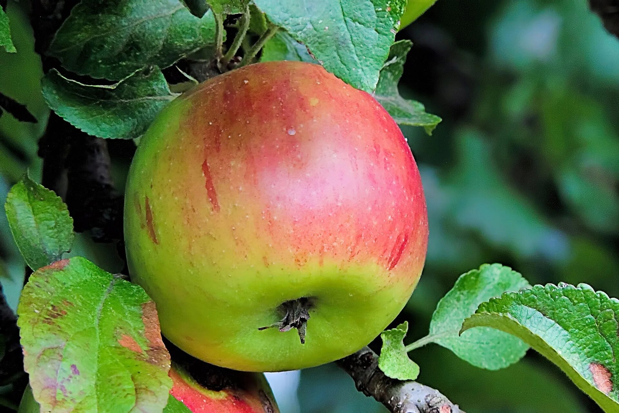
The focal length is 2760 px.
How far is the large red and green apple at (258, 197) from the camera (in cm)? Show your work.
Edges: (276, 60), (276, 370)
Physical size ≈ 7.1 cm
Size in pixels = 370 - 60 = 310 px
Depth = focal length * physical size / size in pixels = 2760 * 7.1 / 310 = 63.2 cm
